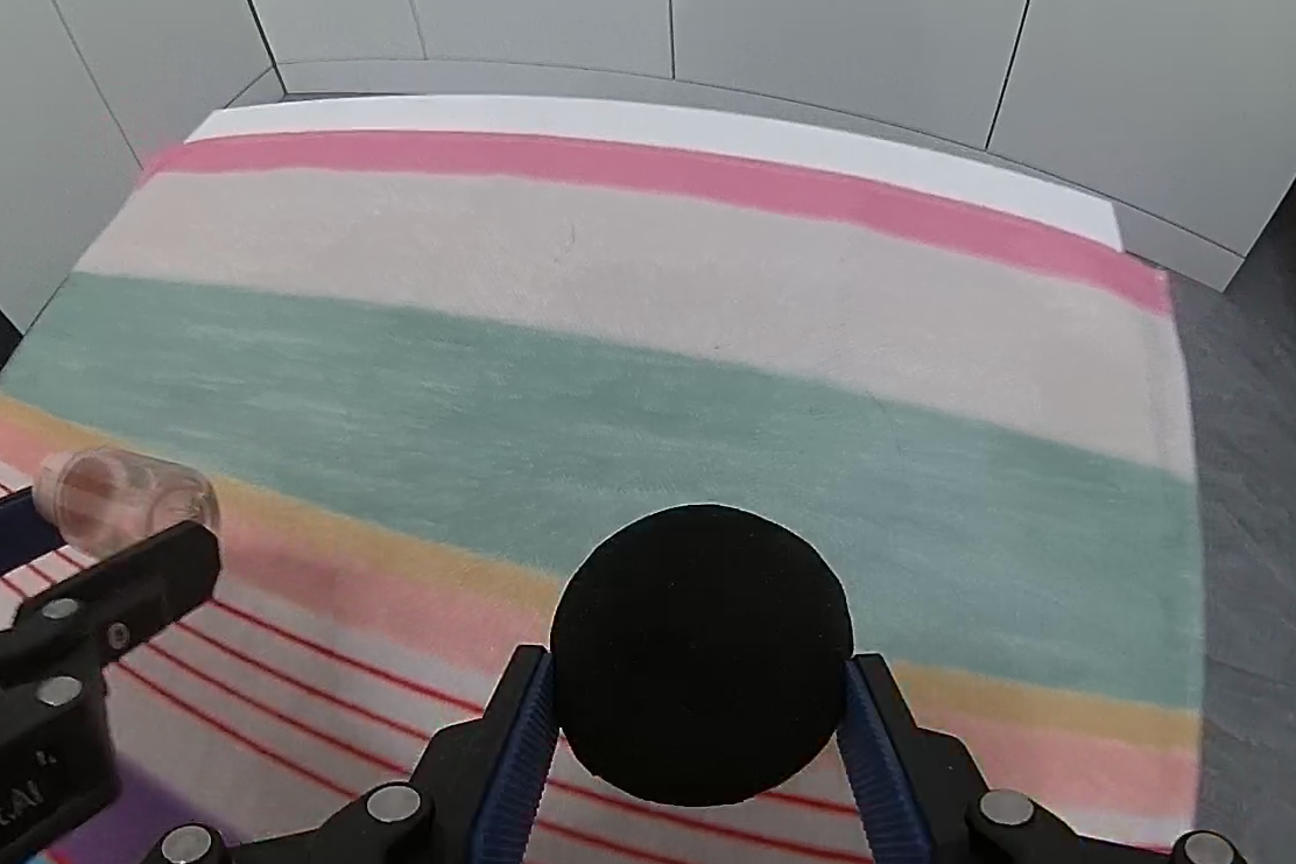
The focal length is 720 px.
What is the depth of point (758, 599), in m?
0.12
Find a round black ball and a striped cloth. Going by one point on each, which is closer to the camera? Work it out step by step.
Round black ball: at (703, 640), depth ~ 11.7 cm
Striped cloth: at (444, 350), depth ~ 24.7 cm
Depths: 11.7 < 24.7
Closer: round black ball
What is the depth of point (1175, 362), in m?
0.24
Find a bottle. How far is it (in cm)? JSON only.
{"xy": [107, 498], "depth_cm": 12.9}
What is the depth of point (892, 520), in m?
0.21
